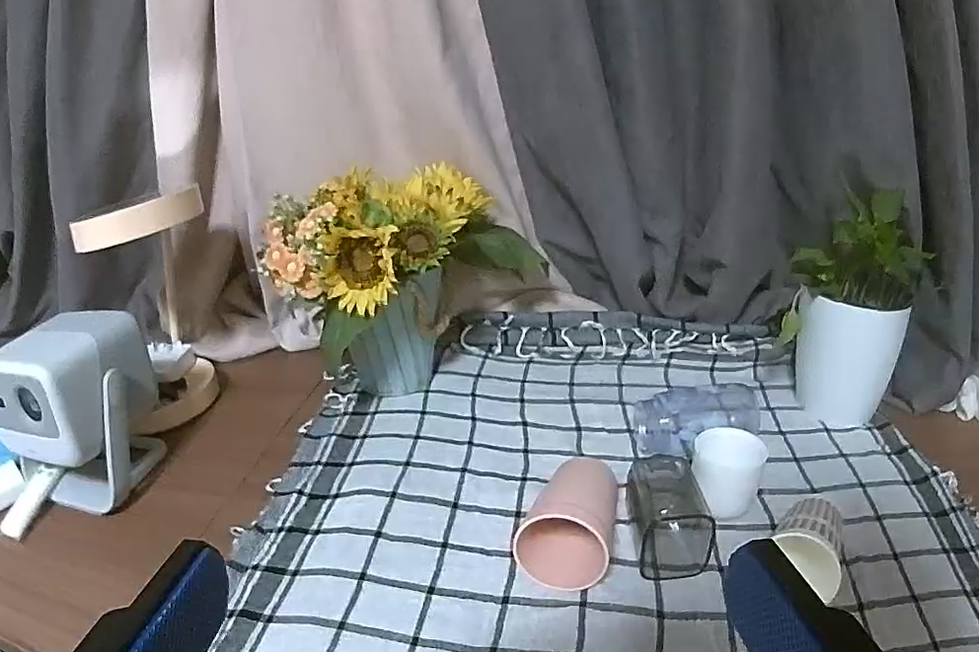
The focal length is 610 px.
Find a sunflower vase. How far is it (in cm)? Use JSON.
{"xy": [388, 284], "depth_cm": 59.4}
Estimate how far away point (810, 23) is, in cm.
56.4
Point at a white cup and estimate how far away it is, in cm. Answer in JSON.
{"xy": [727, 470], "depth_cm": 48.4}
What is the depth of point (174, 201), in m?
0.617
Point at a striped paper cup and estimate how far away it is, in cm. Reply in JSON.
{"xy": [811, 542], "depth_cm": 37.9}
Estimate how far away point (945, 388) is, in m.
0.599
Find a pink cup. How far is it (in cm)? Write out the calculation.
Position in the image: (565, 526)
Endpoints: (528, 509), (614, 538)
Size in the image = √((614 − 528)² + (538 − 509)²) = 91 px
Physical size ≈ 6.7 cm
Distance from the camera = focal length × physical size / size in the image = 610 × 6.7 / 91 = 44.9 cm
